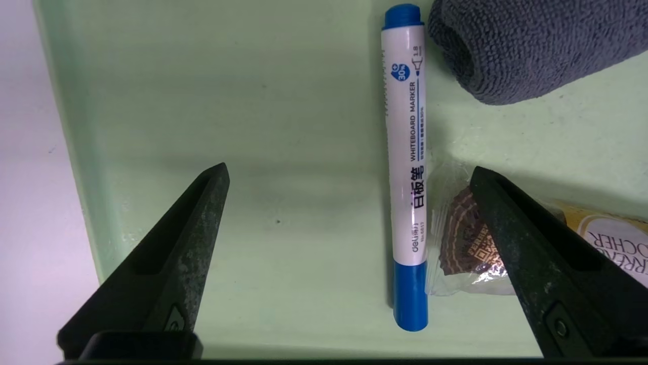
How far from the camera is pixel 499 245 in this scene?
0.342 feet

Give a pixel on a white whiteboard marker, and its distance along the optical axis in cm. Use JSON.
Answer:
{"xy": [407, 168], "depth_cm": 13.5}

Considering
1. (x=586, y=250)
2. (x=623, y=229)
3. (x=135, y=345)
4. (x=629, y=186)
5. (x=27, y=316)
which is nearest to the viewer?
(x=135, y=345)

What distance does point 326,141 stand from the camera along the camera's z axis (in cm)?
14.8

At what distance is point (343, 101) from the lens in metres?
0.14

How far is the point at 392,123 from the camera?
13.2cm

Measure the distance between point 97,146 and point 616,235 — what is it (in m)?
0.23

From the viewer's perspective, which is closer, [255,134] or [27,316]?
[255,134]

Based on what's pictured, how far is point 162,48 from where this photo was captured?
0.14 meters

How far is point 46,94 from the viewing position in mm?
146

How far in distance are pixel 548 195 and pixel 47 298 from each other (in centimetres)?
27.2

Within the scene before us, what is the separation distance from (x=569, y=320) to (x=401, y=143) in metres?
0.08

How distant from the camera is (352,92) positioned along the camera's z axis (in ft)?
0.46

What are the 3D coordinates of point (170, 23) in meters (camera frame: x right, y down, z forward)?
(-0.063, -0.066, 0.134)

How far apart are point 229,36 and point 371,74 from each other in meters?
0.06

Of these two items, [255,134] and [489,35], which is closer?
[489,35]

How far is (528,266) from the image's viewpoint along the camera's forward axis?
88mm

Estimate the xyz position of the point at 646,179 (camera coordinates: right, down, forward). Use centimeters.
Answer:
(14.9, -0.2, 14.9)
